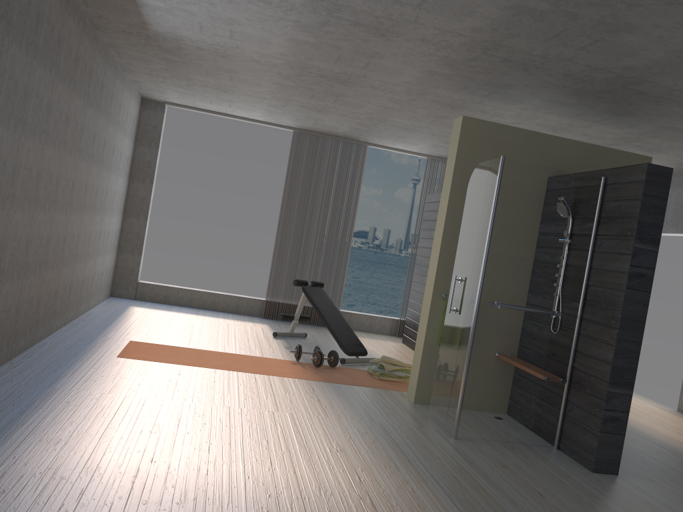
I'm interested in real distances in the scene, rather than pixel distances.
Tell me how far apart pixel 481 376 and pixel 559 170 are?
63.4 inches

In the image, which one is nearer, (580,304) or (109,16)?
(580,304)

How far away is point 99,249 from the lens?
6.92m

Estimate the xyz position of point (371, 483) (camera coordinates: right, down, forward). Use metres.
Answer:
(0.17, 1.24, 3.24)

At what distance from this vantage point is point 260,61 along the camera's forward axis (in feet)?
17.5

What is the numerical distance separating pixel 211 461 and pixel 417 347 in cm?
251

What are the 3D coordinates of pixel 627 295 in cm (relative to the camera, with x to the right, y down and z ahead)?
(195, 27, 402)

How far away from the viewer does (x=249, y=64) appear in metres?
5.51

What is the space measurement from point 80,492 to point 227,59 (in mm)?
4041

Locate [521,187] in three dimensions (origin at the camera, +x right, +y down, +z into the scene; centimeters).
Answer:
(130, -50, 428)

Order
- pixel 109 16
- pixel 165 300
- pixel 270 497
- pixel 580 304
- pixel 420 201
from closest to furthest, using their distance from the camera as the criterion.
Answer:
pixel 270 497
pixel 580 304
pixel 109 16
pixel 165 300
pixel 420 201

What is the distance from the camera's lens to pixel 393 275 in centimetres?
3842

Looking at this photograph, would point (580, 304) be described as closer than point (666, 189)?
No

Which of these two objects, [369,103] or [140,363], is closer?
[140,363]

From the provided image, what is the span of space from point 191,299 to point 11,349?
13.2 ft

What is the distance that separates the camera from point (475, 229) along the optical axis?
14.7 feet

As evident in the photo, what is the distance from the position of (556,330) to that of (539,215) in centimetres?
86

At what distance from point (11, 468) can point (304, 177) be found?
6285 mm

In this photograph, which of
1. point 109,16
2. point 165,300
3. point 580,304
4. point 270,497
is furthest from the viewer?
point 165,300

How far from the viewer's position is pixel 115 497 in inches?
102

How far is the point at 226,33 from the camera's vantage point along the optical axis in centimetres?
473

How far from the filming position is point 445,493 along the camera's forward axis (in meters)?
3.27

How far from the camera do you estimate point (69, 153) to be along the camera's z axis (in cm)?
503
